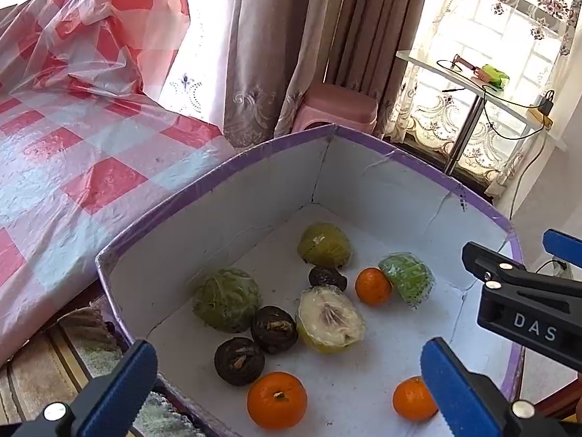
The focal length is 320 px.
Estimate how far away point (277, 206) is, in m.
0.355
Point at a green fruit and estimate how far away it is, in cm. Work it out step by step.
Pixel: (409, 275)
Endpoints: (392, 253), (427, 298)
Apparent span = √((427 − 392)² + (298 − 253)²) = 57 px
Actual span ≈ 5.7 cm
Distance from the camera = focal length × actual span ÷ apparent span = 320 × 5.7 ÷ 57 = 32.0 cm
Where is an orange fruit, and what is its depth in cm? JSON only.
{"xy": [278, 401], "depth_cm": 20.6}
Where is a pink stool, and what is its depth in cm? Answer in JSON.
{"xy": [324, 103], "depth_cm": 105.2}
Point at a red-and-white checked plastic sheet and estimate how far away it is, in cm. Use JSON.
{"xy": [22, 143], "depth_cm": 23.9}
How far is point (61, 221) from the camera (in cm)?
18.3
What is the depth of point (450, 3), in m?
1.136
